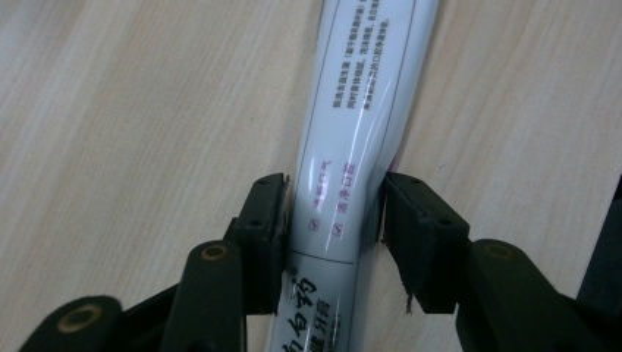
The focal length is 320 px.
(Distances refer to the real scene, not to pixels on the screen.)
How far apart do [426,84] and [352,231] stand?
0.070m

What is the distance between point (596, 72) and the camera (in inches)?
4.51

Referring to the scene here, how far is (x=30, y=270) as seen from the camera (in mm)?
119

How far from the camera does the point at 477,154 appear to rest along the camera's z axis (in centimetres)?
11.4

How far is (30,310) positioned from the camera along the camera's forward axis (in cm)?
11.8

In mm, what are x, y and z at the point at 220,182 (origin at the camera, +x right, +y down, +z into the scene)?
(-33, 2, 118)

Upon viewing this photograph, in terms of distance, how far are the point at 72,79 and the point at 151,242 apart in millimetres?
72

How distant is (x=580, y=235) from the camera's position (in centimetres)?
11.1

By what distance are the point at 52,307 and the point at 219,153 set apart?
84 millimetres

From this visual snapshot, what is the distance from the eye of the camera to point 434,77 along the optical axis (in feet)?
0.385

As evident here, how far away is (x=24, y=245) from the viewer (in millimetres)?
120

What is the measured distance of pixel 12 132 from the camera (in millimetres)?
123

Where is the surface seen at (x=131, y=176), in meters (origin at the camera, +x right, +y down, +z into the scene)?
(-0.068, 0.000, 0.120)

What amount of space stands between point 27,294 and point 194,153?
0.081 meters

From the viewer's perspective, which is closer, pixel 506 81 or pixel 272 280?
pixel 272 280

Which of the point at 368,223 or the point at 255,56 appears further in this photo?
the point at 255,56

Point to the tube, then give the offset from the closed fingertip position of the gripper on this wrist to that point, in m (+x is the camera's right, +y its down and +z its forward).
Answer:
(360, 147), offset (0.003, -0.015, -0.035)
